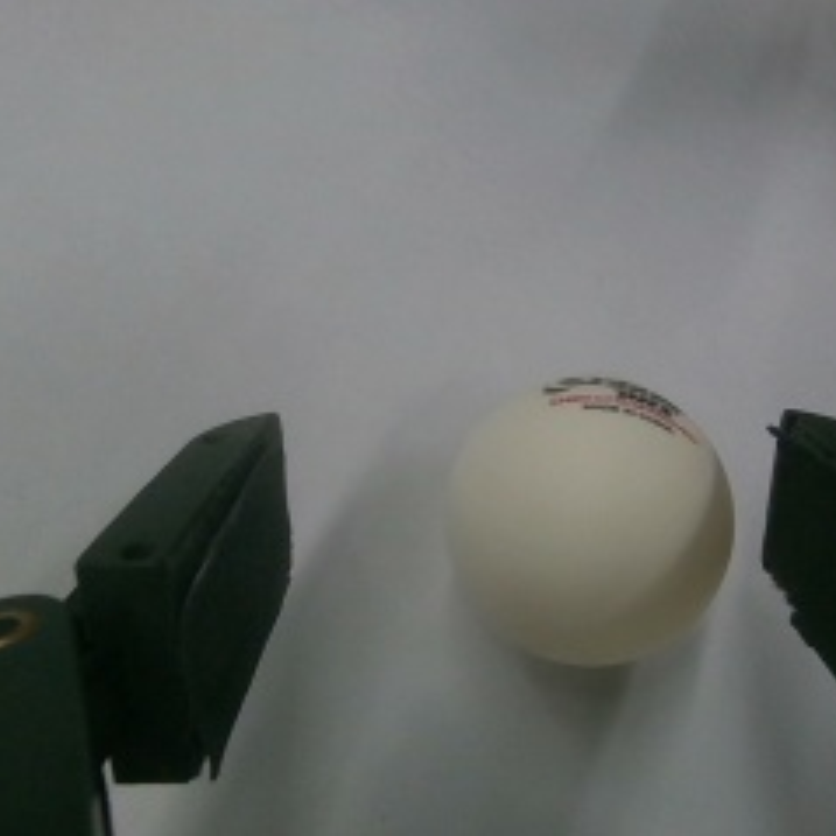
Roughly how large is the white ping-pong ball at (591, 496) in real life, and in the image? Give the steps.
Physical size ≈ 3.9 cm
Opposite edges: (591, 379), (591, 666)
Size in the image = 666 - 379 = 287 px
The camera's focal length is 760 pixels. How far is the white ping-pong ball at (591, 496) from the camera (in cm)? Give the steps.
Distance from the camera = focal length * physical size / size in the image = 760 * 3.9 / 287 = 10.3 cm
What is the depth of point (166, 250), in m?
0.155
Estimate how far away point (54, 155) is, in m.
0.167
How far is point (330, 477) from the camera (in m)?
0.131
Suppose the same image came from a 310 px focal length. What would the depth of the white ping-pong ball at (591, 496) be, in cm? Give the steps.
Distance from the camera = focal length * physical size / size in the image = 310 * 3.9 / 287 = 4.2 cm
